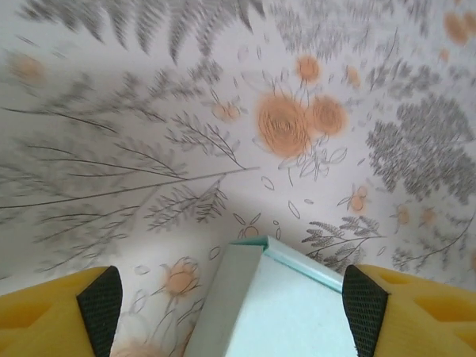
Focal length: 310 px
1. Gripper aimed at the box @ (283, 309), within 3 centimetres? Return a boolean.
false
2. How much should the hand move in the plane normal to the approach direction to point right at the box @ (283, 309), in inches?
right 0.9 inches, down 1.7 inches
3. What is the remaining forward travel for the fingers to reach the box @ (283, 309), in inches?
1.0 inches
